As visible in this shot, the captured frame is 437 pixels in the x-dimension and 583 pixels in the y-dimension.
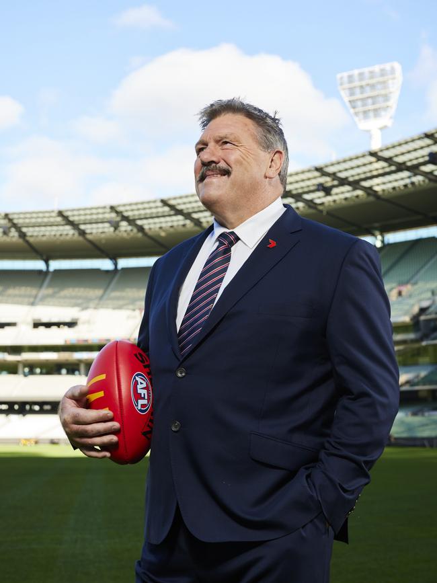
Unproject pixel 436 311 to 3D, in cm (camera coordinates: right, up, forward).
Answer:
(1089, -101, 3453)

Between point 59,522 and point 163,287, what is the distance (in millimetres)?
7814

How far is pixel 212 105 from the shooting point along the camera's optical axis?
2645mm

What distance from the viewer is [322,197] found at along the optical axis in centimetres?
3491

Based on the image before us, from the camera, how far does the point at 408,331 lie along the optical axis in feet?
120

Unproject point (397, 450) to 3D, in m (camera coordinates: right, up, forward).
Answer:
(7.10, -6.31, 27.41)

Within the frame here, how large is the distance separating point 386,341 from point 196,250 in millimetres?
892

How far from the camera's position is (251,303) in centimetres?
227

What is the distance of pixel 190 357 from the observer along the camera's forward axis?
2.29m

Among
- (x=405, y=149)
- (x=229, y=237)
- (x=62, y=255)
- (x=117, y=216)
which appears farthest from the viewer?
(x=62, y=255)

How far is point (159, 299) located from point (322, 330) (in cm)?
78

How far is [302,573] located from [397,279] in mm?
37748

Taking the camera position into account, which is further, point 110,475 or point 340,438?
point 110,475

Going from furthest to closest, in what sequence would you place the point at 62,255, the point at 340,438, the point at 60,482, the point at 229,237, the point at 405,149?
the point at 62,255 > the point at 405,149 > the point at 60,482 > the point at 229,237 > the point at 340,438

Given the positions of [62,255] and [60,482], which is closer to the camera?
[60,482]

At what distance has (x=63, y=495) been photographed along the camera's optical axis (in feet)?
42.2

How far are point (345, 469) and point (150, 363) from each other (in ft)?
2.92

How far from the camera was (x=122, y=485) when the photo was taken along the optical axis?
1481 centimetres

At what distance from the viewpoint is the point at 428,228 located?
3959 cm

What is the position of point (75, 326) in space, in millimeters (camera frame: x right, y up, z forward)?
(-9715, -2377, 47031)

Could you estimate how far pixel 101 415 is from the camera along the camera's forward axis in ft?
8.13

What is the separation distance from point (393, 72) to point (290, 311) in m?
51.0
